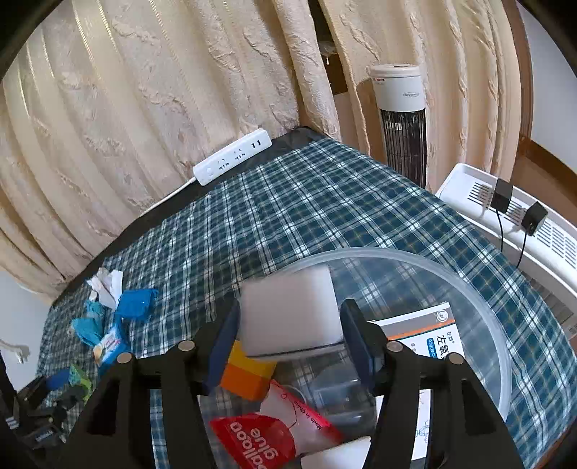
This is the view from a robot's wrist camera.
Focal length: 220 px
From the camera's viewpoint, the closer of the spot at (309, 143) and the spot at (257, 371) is the spot at (257, 371).
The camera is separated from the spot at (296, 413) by 111 millimetres.
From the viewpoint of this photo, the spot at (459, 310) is 130 millimetres away.
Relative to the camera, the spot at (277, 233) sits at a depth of 260 millimetres.
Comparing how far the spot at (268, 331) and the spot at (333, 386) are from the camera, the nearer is the spot at (268, 331).
